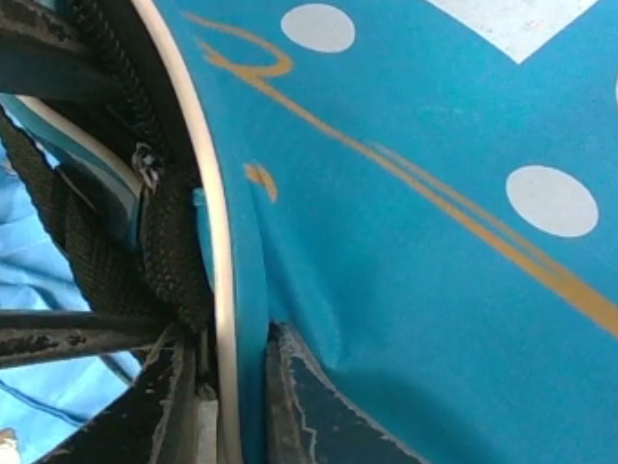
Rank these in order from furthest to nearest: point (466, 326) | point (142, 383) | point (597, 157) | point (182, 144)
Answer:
point (597, 157)
point (466, 326)
point (182, 144)
point (142, 383)

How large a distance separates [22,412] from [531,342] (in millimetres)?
229

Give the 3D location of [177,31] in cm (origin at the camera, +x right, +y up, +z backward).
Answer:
(-2.2, 3.3, -12.9)

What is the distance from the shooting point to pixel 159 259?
13.5 centimetres

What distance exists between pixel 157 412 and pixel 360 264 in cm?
7.1

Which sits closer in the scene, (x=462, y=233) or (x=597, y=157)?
(x=462, y=233)

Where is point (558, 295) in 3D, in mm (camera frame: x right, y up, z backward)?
(51, -13, -165)

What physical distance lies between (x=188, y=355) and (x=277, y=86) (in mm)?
83

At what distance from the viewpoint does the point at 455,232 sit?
0.550 ft

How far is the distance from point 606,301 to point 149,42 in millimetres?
106

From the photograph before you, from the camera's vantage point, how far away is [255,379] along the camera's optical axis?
0.13 metres

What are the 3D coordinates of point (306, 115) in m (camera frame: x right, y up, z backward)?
(-0.001, 0.026, -0.179)

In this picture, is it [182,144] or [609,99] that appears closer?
[182,144]

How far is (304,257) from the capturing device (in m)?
0.15

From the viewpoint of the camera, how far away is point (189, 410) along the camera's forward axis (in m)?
0.10

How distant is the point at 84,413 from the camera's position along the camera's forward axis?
0.31 metres

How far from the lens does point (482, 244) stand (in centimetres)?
16.8

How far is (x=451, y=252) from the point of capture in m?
0.17

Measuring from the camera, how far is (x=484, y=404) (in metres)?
0.15

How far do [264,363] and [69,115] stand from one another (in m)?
0.07

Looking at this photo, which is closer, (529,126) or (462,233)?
(462,233)

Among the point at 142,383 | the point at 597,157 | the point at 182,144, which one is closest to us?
the point at 142,383

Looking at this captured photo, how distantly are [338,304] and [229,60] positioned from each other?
0.218ft
